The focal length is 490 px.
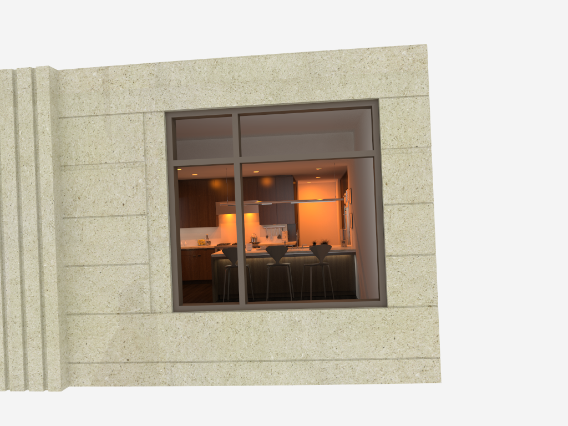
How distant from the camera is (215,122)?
23.6ft

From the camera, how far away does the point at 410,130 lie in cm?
512

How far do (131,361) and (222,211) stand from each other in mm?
7102

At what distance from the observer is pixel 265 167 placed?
10.2 m

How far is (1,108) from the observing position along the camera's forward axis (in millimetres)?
5387

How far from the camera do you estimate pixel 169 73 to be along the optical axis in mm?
5332

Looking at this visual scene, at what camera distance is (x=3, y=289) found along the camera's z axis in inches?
214

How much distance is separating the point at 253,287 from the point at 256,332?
4.30 meters

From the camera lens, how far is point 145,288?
536cm

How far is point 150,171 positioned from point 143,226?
0.60 metres

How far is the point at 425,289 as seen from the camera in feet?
16.7

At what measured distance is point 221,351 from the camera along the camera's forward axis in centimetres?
528

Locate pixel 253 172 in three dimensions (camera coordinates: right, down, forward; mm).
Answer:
(-690, -917, 11222)

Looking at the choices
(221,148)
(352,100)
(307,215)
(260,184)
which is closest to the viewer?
(352,100)

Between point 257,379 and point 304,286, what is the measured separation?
4299 mm

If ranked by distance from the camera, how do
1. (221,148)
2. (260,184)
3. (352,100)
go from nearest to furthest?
1. (352,100)
2. (221,148)
3. (260,184)

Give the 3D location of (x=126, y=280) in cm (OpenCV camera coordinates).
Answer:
(-173, 74, 538)

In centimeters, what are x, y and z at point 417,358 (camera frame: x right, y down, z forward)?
(139, 152, 512)

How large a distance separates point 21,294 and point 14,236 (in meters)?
0.65

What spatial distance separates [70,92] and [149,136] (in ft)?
3.39

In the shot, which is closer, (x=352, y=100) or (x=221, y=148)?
(x=352, y=100)

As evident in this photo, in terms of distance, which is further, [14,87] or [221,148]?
[221,148]
